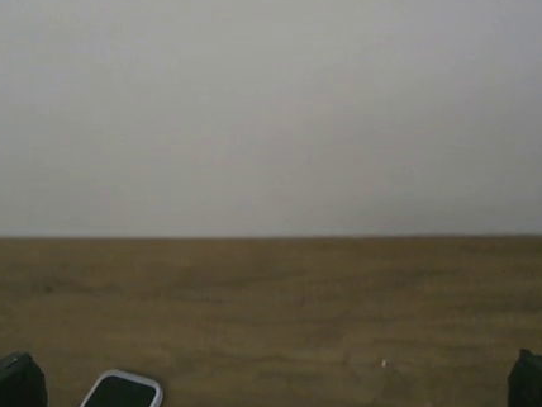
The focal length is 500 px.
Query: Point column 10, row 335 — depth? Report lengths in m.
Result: 0.589
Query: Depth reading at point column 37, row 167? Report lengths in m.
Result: 0.625
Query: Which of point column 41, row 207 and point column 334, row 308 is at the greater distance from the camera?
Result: point column 41, row 207
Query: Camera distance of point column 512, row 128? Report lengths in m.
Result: 0.465
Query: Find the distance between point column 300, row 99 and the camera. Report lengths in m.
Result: 0.486
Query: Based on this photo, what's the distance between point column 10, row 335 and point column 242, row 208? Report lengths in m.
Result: 0.318
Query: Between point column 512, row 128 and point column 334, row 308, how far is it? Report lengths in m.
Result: 0.249
